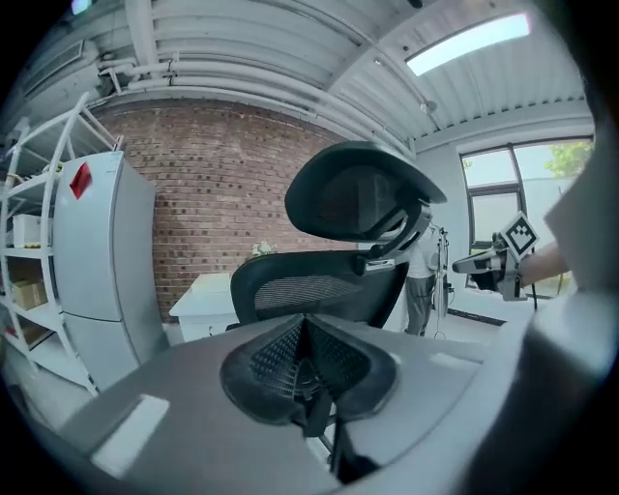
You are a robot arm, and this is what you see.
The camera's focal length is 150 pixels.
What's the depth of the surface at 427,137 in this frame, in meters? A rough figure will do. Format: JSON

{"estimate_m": 1.9}

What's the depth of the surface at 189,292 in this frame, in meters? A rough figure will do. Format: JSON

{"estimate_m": 0.8}

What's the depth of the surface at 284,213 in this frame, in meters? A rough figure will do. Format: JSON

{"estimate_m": 1.4}

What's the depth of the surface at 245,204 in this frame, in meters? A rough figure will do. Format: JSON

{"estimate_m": 1.3}

